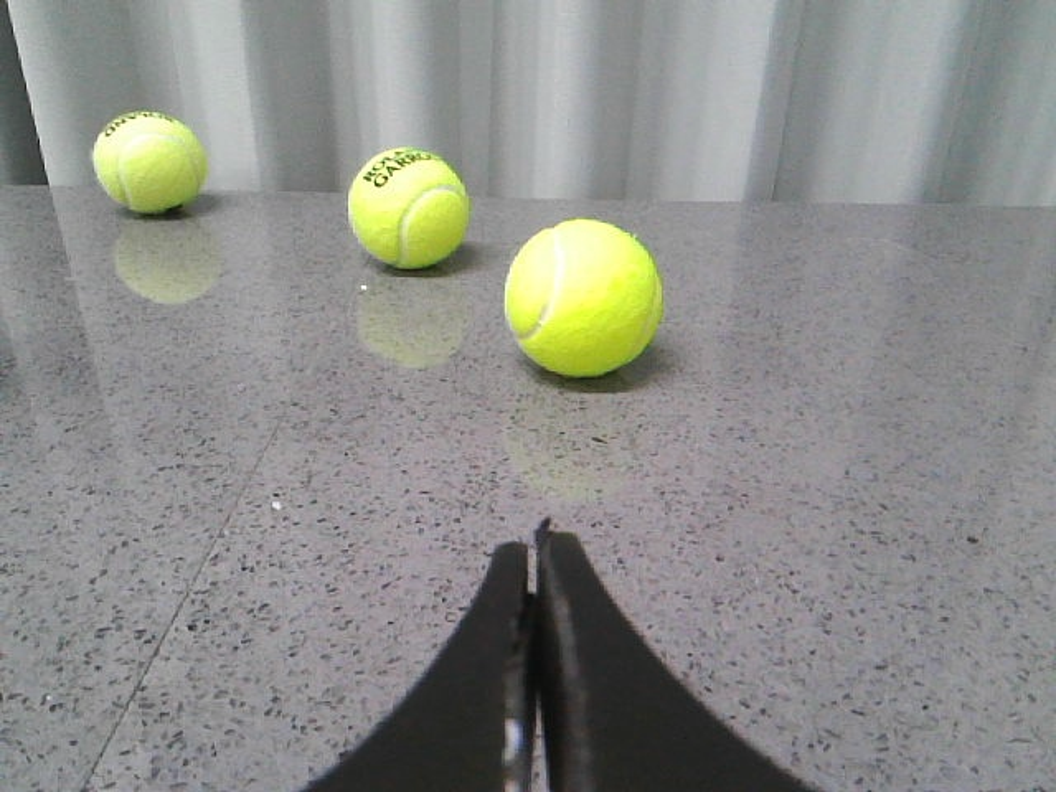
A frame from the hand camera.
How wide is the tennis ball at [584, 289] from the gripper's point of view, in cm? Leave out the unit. 6.4
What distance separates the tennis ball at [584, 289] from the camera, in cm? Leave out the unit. 30.9
